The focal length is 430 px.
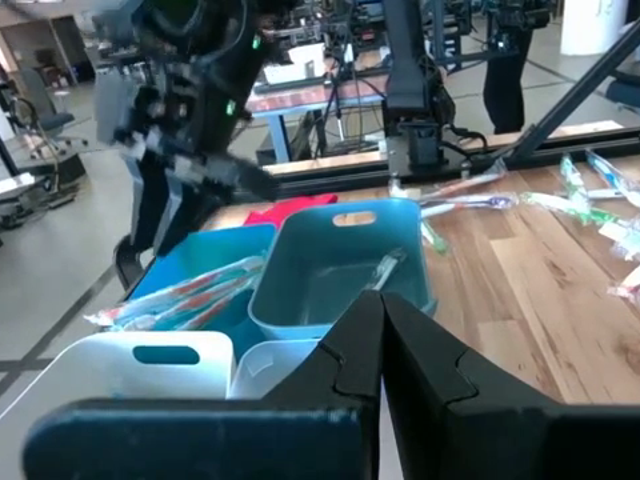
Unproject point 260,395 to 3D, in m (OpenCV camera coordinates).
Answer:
(-0.043, 0.113, 0.314)

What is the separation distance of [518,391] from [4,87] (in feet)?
15.709

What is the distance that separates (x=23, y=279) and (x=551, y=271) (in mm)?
2999

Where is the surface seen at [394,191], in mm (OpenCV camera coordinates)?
(111, -73, 644)

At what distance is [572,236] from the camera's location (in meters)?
0.474

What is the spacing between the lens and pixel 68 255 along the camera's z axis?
284.4 cm

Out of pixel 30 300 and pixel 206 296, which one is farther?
pixel 30 300

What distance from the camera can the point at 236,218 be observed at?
690 millimetres

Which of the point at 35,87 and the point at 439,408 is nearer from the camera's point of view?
the point at 439,408

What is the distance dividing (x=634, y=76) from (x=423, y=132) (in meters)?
1.947

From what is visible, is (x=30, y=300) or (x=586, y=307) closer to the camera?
(x=586, y=307)

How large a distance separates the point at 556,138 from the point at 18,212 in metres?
4.029

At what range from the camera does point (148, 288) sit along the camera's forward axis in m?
0.445

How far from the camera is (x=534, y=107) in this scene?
341.0 centimetres

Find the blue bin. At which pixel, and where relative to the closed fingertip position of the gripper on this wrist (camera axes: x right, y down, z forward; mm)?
(220, 250), offset (-132, -8, 407)

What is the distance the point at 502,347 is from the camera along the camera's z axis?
0.355 metres

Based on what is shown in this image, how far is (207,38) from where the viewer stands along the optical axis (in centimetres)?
32.2

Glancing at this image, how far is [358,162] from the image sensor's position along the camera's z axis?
800 millimetres
